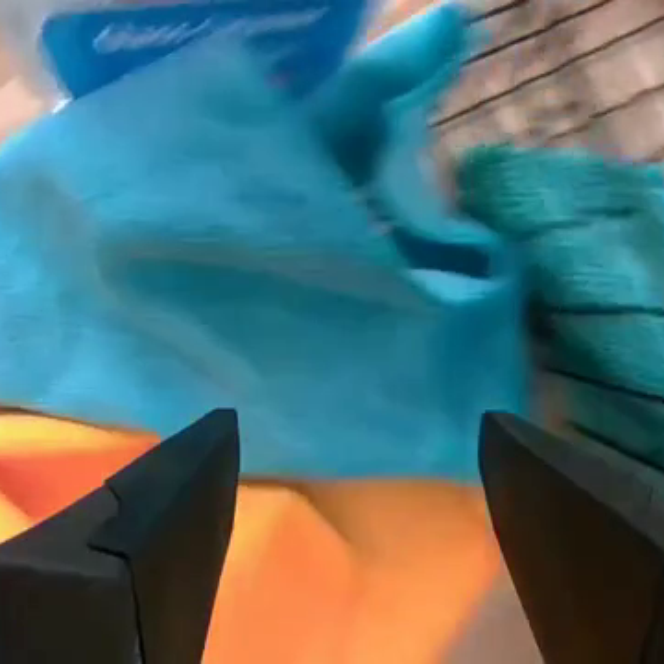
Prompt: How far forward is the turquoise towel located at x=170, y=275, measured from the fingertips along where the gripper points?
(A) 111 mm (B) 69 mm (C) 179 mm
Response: B

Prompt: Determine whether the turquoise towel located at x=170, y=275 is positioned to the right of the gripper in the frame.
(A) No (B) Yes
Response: A

